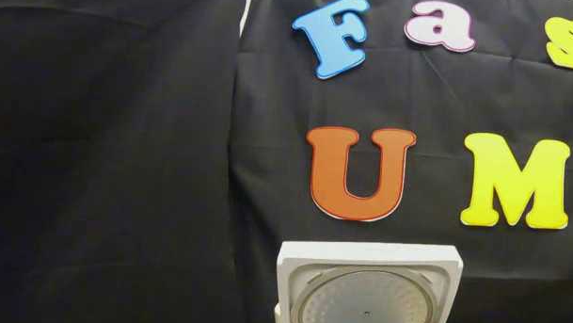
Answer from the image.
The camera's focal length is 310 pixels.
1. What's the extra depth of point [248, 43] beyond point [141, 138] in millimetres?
270 mm
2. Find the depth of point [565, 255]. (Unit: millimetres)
544 mm
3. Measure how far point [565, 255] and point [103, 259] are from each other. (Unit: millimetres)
1254 mm
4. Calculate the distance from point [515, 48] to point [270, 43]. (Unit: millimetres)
796 mm
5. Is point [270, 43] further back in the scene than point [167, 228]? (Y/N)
Y
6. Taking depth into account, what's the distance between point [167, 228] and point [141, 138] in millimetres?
270 mm
